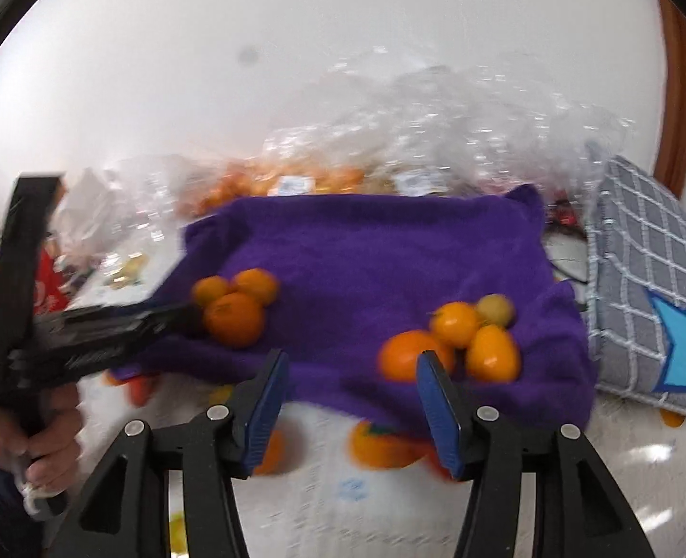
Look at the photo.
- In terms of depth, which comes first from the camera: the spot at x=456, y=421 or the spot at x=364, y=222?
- the spot at x=456, y=421
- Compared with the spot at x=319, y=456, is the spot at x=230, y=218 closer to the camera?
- no
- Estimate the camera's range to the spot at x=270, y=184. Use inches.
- 15 inches
